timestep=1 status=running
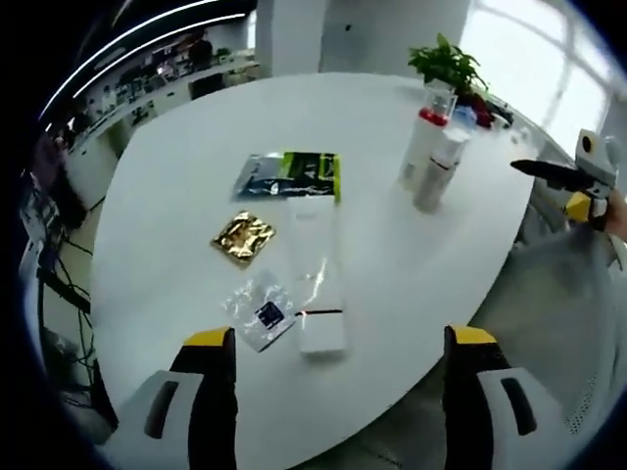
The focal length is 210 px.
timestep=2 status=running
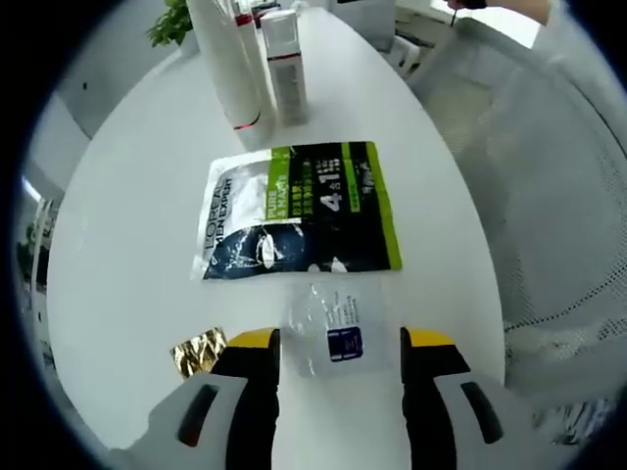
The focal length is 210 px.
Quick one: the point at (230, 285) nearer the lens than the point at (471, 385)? No.
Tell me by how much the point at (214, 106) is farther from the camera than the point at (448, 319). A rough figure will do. 9 centimetres.
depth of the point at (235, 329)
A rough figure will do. 13 centimetres.
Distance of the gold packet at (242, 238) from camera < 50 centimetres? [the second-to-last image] Yes.
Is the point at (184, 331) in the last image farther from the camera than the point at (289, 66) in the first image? No.
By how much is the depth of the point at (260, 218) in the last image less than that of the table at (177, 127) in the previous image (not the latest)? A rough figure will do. 28 centimetres.
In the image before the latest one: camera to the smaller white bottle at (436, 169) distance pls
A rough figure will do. 22 centimetres.
